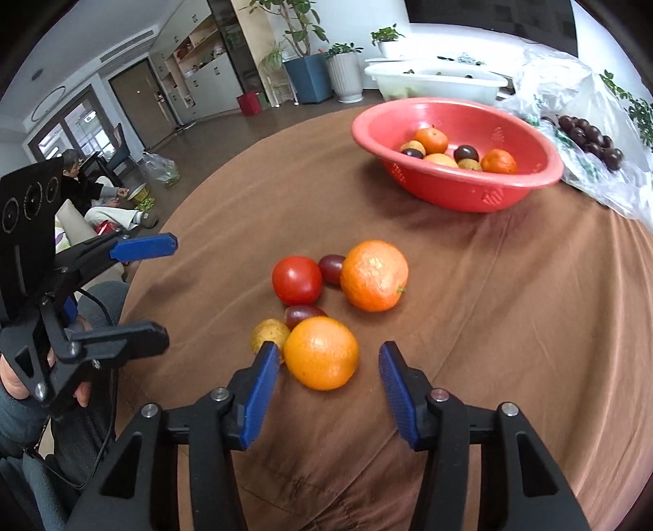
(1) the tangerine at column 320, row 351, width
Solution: 3.6cm
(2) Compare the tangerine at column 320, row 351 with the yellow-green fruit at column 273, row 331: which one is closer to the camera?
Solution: the tangerine
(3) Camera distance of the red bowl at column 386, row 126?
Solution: 21.8cm
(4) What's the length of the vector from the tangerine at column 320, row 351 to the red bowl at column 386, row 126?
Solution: 23.1cm
